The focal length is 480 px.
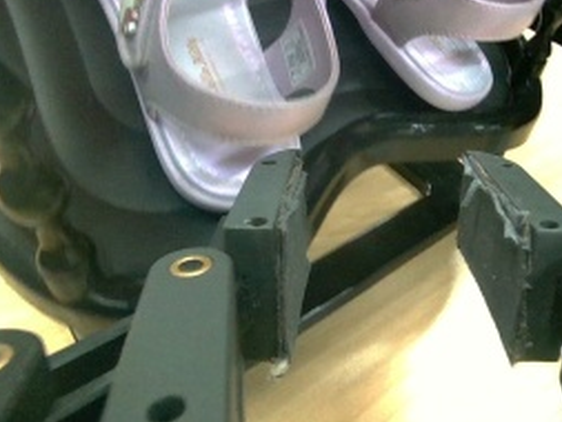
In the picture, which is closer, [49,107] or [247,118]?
[247,118]

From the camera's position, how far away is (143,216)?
181mm

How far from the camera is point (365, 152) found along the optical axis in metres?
0.21

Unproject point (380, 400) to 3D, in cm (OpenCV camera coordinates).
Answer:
(5.1, 9.6, 24.1)

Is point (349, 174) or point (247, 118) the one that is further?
point (349, 174)

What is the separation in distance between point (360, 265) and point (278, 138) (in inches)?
5.96

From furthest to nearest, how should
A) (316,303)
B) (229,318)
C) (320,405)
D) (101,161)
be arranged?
1. (316,303)
2. (320,405)
3. (101,161)
4. (229,318)

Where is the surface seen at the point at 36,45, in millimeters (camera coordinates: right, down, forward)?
(-90, -62, 193)

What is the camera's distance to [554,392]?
0.790 ft

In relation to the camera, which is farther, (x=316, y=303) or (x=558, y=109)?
(x=558, y=109)

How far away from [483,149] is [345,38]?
0.09m

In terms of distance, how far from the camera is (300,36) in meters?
0.18

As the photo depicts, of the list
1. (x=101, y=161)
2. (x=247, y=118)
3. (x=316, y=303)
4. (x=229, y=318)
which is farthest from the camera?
(x=316, y=303)

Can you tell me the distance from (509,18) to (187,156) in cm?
13.9

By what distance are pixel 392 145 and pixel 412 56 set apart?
0.04 m

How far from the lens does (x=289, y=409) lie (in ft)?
0.79

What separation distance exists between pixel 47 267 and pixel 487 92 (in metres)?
0.20

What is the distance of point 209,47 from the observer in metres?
0.20

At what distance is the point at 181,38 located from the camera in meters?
0.19

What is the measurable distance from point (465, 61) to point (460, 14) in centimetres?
4.2

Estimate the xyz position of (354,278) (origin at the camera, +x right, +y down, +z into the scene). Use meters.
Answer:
(0.043, 0.039, 0.279)

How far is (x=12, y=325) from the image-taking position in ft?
0.90

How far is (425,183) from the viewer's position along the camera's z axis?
1.099ft
